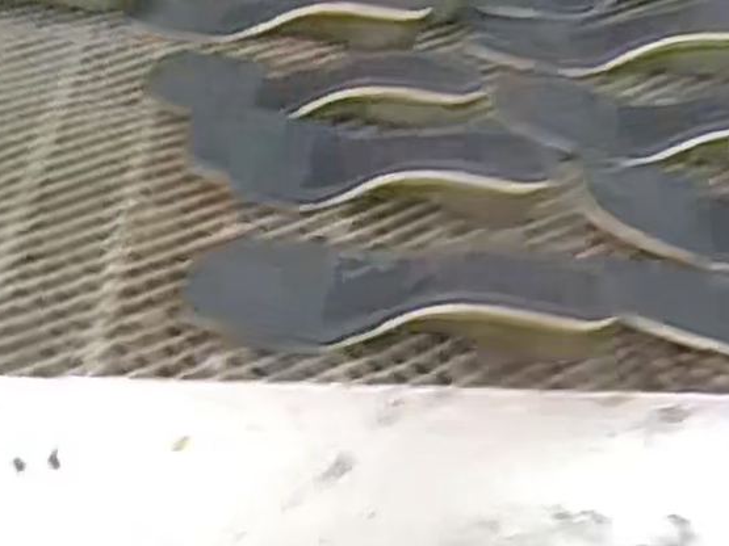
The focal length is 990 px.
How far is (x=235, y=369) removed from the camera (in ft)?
1.726

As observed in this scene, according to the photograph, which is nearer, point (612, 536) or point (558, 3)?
point (612, 536)

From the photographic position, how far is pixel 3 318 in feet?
1.776

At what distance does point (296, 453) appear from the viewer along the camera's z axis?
1.479ft

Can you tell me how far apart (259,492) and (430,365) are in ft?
0.441

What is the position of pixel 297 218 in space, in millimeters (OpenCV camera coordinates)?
(-42, -34, 617)

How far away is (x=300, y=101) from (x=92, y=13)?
0.191 m

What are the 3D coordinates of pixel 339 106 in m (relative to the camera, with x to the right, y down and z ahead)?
(-0.017, -0.116, 0.690)

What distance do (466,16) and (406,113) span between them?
0.162 metres

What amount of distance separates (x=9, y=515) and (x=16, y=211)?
0.803ft

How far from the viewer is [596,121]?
2.334 feet

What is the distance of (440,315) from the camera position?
54.7cm

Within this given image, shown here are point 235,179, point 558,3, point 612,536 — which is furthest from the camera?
point 558,3

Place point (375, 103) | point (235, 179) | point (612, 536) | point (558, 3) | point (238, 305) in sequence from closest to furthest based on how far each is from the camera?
point (612, 536) → point (238, 305) → point (235, 179) → point (375, 103) → point (558, 3)

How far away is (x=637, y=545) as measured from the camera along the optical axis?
424 mm

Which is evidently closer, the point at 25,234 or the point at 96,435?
the point at 96,435

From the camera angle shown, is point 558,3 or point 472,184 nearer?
point 472,184

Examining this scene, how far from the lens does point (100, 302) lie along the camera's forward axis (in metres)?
0.552

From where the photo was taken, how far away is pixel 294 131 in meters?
0.669

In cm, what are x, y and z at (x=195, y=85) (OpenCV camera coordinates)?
(-12.0, -13.3, 70.5)

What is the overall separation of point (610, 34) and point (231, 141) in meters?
0.347

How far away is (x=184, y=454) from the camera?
44.9cm

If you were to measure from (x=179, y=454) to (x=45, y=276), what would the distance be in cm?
17.4
